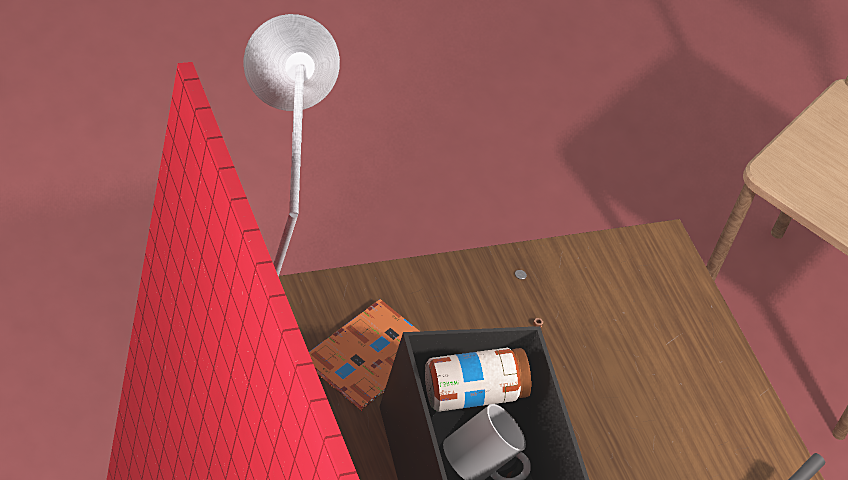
the book at (362, 353) camera depth: 3.10m.
distance from camera to the mug at (486, 445): 2.89m.
the jar at (477, 378) distance from viewpoint: 2.88m.
pixel (335, 142) behind pixel (325, 358) (depth): 1.48m.
Euclidean the jar at (477, 378)–the mug at (486, 445): 0.09m.
